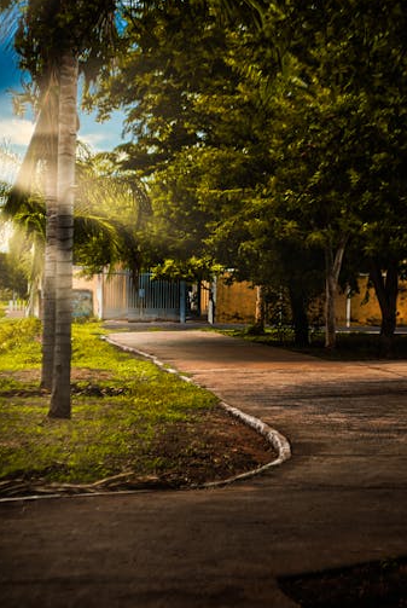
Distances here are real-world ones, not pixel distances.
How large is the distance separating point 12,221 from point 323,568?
38.6ft

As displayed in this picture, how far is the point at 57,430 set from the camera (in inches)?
293

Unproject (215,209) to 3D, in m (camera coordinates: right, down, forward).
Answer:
(0.33, -2.58, 18.99)

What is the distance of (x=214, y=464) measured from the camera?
620cm

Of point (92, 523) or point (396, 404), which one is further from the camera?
point (396, 404)

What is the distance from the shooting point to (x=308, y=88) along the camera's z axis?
1419 cm

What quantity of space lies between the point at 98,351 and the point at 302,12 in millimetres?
12356

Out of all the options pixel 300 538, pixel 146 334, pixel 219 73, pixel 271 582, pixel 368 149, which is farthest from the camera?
pixel 146 334

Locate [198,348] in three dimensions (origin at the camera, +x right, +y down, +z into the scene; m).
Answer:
(-0.13, 1.25, 19.18)

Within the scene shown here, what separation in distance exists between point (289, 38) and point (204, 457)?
3.85m

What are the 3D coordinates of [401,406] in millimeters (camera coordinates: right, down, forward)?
(2777, 1440, 9555)

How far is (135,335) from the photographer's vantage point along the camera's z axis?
24641 mm

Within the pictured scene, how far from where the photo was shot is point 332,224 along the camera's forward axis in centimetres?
1755

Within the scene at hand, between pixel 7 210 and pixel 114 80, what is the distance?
12.9 m

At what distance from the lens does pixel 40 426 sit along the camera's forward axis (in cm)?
771

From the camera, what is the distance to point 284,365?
597 inches

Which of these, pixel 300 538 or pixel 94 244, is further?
pixel 94 244

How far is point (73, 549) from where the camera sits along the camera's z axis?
3.96 m

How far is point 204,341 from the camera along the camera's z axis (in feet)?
71.6

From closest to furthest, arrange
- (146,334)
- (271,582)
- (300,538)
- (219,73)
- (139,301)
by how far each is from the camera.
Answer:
(271,582) → (300,538) → (219,73) → (146,334) → (139,301)

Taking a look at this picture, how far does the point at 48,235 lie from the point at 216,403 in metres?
3.23

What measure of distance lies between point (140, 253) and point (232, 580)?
480 inches

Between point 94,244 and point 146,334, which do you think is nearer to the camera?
point 94,244
